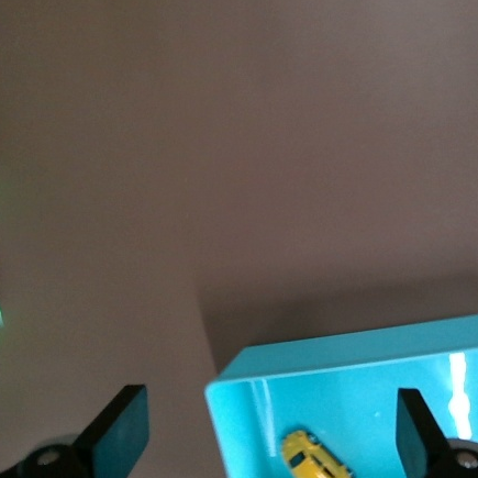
Compute the displacement from the fingertips to the yellow beetle car in the end-effector frame. Use mm.
Answer:
33 millimeters to the right; 256 millimeters down; 319 millimeters forward.
L/R offset to the turquoise bin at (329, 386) from the tips? Use mm.
Answer:
45 millimeters to the right.
remaining gripper advance to the turquoise bin? Use mm.
Answer:
342 millimeters.
